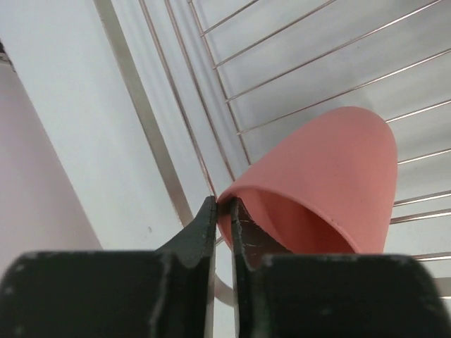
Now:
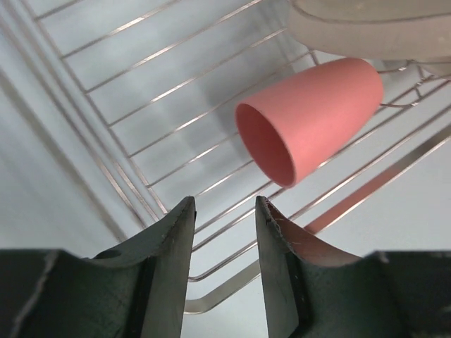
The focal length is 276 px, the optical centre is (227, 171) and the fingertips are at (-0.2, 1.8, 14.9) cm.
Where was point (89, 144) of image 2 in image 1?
[209, 115]
